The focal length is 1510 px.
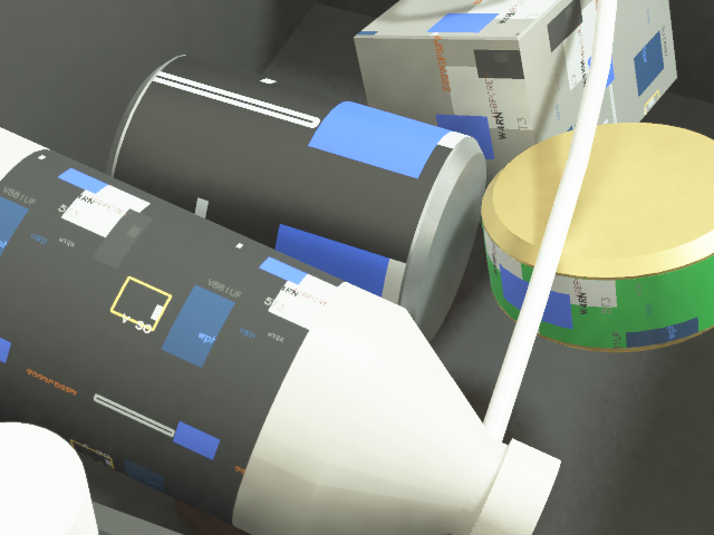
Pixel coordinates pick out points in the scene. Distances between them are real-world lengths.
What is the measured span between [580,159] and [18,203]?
0.179 m

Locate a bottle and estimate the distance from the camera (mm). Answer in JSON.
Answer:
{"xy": [190, 356], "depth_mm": 353}

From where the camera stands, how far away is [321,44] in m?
0.704

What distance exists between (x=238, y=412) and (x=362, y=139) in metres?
0.145

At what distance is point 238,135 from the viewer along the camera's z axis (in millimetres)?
476

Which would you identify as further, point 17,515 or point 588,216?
point 588,216

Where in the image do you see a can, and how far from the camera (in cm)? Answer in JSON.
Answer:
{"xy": [628, 236], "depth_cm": 44.4}

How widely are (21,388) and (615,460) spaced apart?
24.7cm

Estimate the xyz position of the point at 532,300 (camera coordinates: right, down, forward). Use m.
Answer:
(0.050, 0.009, 0.429)

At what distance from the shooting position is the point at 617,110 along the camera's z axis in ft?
1.835

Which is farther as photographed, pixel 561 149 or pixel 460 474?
pixel 561 149

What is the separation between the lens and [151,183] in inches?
18.89

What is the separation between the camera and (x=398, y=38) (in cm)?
51.0

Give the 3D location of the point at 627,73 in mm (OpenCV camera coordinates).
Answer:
(101, -73, 564)

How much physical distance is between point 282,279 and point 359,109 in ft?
0.438

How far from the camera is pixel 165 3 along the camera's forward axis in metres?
0.575

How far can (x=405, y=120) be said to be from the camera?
19.14 inches

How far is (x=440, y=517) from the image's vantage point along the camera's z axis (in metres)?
0.366

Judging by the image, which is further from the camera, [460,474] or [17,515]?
[460,474]
